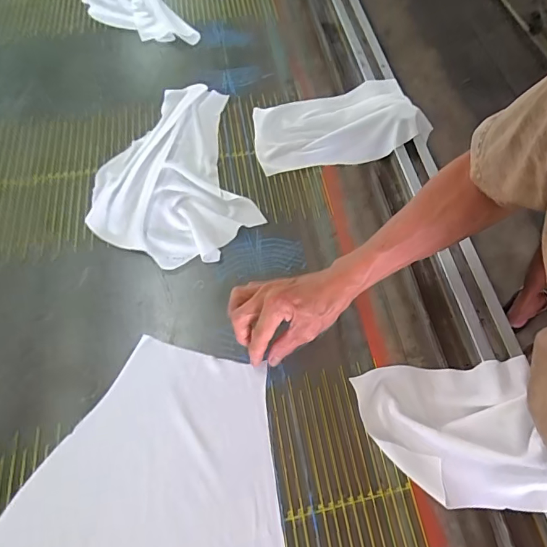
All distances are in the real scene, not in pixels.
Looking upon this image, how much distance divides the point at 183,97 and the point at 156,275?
0.33 m

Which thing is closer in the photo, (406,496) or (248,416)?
(406,496)

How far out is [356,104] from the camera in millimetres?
693

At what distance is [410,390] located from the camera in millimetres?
472

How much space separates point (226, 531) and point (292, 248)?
0.33 m

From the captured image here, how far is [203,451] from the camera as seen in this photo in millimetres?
457

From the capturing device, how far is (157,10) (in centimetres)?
84.4

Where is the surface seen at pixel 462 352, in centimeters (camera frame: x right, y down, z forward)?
(22.5, 9.4, 48.2)

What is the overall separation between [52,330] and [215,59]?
1.883 feet

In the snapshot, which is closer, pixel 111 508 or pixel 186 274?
pixel 111 508

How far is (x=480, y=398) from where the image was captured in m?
0.43

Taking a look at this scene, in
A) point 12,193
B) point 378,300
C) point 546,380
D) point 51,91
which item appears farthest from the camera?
point 51,91

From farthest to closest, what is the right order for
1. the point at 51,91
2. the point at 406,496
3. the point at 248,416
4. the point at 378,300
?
the point at 51,91, the point at 378,300, the point at 248,416, the point at 406,496

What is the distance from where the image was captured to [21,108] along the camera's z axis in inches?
29.89

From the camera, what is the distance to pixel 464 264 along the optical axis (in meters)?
0.54

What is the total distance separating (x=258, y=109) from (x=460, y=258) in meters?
0.40

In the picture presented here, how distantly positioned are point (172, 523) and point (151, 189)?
1.379 ft

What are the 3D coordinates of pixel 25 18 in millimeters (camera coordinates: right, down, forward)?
(-431, -453, 862)

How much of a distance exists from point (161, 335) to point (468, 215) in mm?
369

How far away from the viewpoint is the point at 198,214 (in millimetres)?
610

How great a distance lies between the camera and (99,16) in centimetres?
86.9

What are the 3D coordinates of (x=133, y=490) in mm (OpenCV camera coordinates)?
(-131, 211, 440)

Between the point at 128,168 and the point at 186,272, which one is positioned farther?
the point at 128,168
